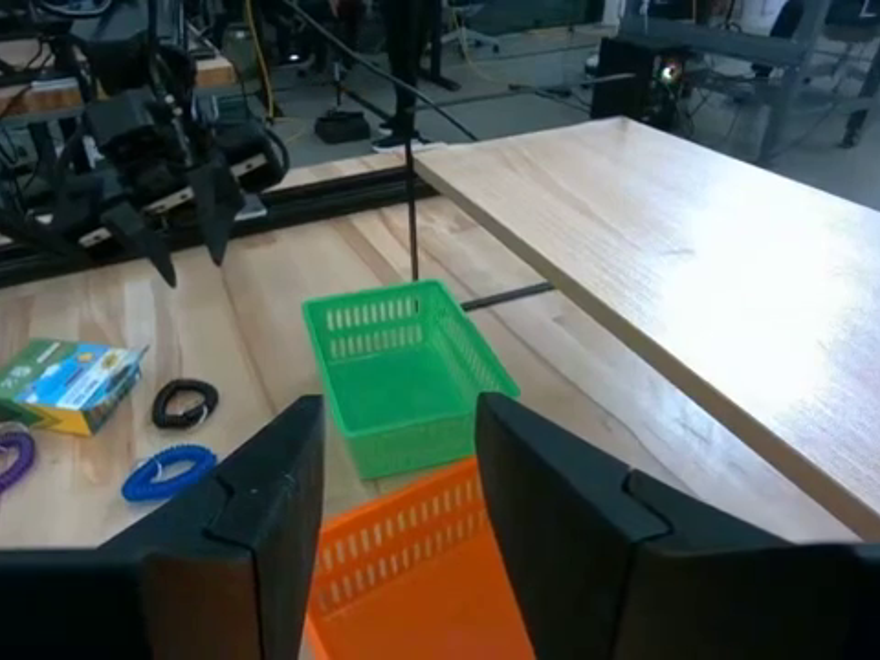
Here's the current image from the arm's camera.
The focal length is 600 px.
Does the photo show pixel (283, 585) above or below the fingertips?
below
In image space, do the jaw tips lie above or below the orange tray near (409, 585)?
above
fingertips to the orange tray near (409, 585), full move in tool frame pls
0.018 m to the right, 0.184 m down and 0.153 m forward
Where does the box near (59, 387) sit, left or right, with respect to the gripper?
left
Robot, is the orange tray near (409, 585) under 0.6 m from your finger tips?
yes
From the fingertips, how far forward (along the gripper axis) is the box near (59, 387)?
0.298 m
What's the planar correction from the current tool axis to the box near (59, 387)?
0.229 m to the left and 0.139 m down
